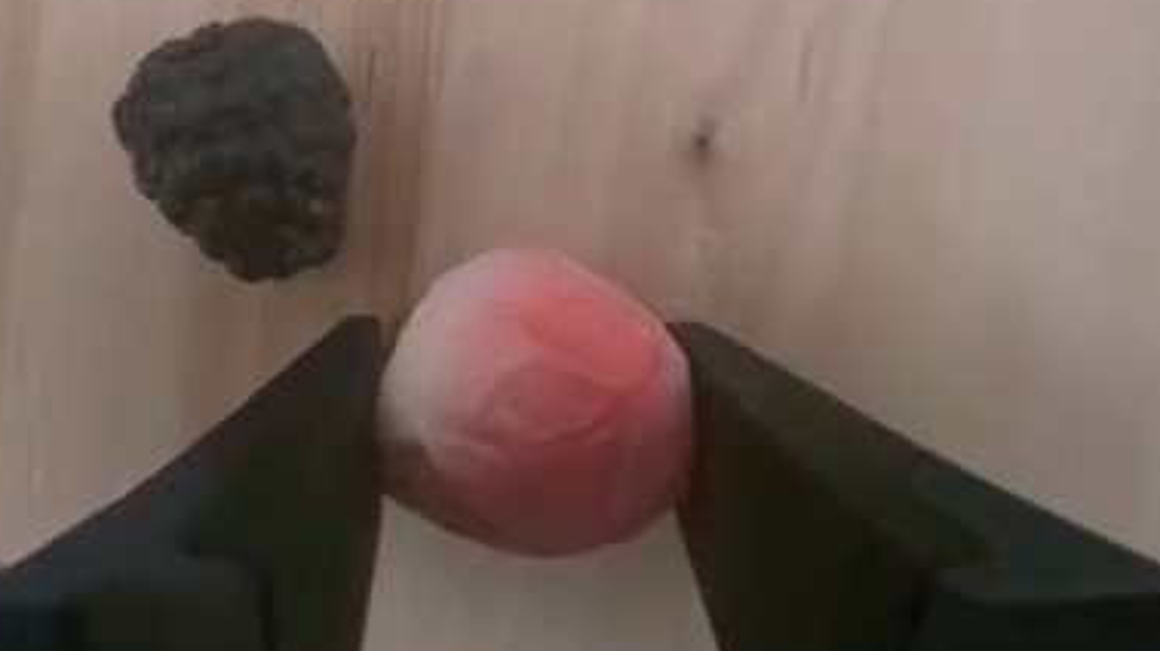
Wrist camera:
Hit the dark bumpy berry sideways toward the nearest side edge of the frame. Which way is that, right or left?
Answer: Left.
Where should a text box go to avoid covering the dark bumpy berry, left or right?
Answer: Right.
